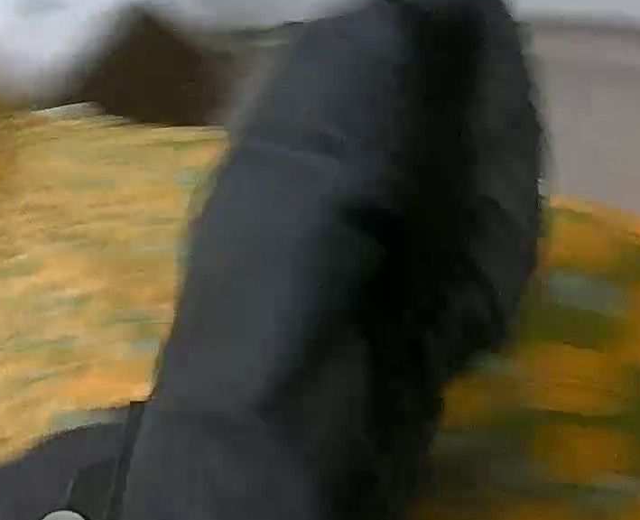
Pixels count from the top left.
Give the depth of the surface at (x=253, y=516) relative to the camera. approximately 60 millimetres
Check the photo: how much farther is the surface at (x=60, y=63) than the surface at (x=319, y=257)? approximately 1605 millimetres
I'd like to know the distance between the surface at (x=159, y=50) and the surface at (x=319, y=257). approximately 1633 millimetres
